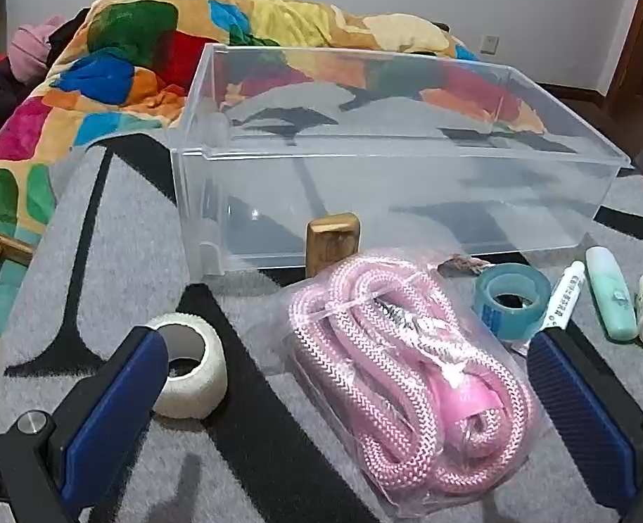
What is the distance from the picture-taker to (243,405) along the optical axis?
0.549ft

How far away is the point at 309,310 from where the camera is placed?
178mm

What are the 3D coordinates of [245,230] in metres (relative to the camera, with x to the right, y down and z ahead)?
(-0.036, -0.014, 0.200)

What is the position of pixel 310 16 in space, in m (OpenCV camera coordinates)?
(-0.028, -0.500, 0.788)

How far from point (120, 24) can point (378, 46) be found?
499mm

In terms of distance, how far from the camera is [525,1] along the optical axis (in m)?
1.626

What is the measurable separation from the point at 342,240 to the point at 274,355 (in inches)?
2.39

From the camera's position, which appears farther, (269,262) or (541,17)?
(541,17)

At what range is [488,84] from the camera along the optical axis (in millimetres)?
322

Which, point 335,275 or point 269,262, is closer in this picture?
point 335,275

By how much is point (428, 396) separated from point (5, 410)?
17.8 cm

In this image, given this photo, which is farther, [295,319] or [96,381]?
[295,319]

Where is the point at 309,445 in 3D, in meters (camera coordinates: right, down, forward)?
(-0.005, 0.072, 0.157)

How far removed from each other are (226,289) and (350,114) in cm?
18.7

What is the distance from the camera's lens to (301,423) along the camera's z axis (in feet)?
0.538

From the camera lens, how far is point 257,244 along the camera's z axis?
20.9 centimetres

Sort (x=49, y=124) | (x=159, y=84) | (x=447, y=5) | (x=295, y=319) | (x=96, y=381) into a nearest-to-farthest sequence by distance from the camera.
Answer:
(x=96, y=381)
(x=295, y=319)
(x=49, y=124)
(x=159, y=84)
(x=447, y=5)

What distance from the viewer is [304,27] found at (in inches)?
30.91

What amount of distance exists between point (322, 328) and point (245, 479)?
0.223ft

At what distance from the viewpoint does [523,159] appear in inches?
7.67

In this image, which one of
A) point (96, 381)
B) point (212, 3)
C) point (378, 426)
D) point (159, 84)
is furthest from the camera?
point (212, 3)

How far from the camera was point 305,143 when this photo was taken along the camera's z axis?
33.8 centimetres

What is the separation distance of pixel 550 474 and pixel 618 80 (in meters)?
2.583
